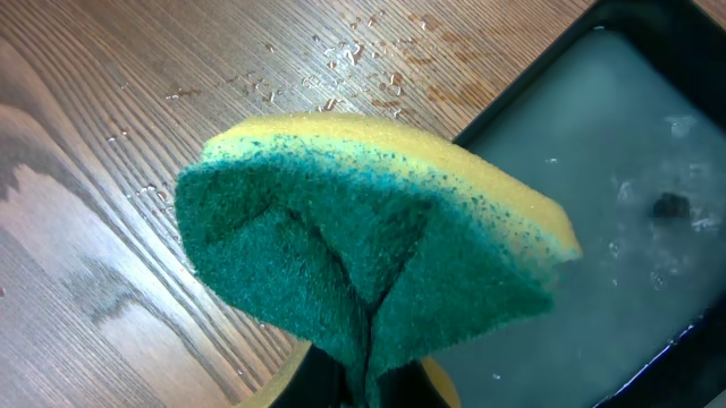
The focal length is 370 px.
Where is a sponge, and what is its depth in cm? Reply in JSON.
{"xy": [364, 236], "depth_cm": 6.6}
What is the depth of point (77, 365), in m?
0.262
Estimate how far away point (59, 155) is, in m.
0.266
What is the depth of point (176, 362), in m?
0.254
